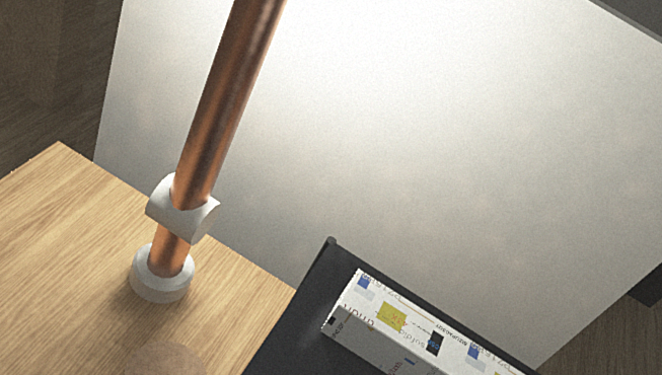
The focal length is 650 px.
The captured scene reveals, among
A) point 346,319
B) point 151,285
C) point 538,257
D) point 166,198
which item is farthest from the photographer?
point 538,257

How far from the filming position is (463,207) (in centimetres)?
86.7

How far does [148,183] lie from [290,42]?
398 mm

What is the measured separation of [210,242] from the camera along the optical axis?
90.7cm

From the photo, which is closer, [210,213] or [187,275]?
[210,213]

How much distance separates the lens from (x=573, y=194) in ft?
2.607

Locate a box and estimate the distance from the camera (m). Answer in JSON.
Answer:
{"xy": [442, 364], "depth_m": 0.488}

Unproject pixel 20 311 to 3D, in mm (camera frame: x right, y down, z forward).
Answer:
(-352, 141, 736)

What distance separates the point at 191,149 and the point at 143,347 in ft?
0.837

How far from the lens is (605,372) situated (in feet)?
7.174

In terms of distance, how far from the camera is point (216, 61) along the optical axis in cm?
60.5

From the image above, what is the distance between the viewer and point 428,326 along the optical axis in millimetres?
508

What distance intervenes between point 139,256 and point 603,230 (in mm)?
580

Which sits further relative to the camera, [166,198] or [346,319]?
[166,198]

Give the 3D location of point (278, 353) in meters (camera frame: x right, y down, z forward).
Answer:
(-0.040, 0.125, 0.486)

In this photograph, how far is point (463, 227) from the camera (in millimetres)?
884

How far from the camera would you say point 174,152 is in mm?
1020

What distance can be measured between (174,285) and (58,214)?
0.624 feet
